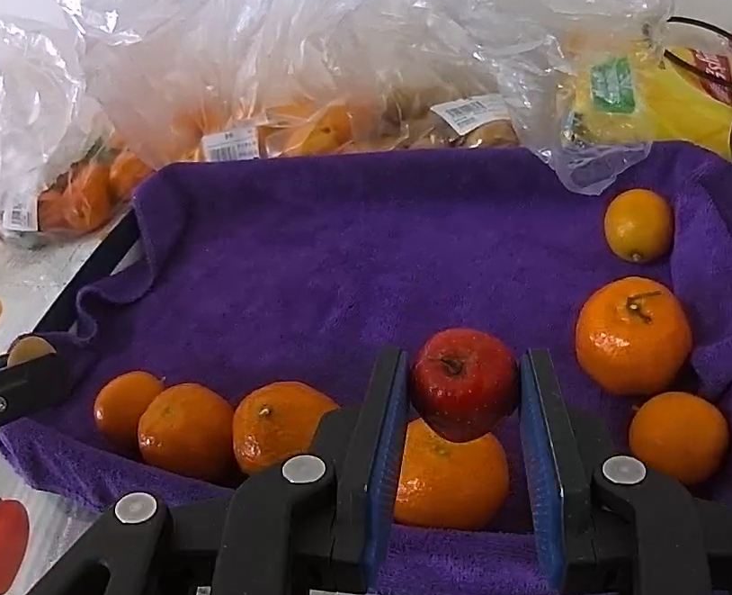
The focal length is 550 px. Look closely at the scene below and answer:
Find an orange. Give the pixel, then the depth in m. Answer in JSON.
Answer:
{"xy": [450, 481], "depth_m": 0.161}

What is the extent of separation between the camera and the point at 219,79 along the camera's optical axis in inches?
12.15

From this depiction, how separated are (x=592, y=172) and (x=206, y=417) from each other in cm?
18.7

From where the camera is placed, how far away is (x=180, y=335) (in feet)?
0.928

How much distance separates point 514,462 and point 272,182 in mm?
221

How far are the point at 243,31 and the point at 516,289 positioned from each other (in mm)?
198

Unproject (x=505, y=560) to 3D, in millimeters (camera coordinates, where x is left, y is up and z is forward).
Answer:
(-35, -74, 138)

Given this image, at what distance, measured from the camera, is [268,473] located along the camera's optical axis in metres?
0.084

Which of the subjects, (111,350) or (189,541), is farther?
(111,350)

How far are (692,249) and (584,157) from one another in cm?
6.4

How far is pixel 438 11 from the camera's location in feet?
0.746

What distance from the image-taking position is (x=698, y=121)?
0.247 meters

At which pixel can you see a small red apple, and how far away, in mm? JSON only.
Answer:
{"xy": [465, 383], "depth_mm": 104}

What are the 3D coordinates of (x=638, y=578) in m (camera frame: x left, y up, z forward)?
(-0.031, -0.035, 0.055)

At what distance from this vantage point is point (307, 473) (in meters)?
0.083

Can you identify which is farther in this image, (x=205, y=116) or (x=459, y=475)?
(x=205, y=116)

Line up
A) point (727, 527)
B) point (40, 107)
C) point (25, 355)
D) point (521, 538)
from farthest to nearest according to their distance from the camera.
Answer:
point (40, 107) > point (25, 355) > point (521, 538) > point (727, 527)

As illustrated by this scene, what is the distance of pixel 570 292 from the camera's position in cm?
23.8

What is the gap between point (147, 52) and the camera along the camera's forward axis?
0.257 metres
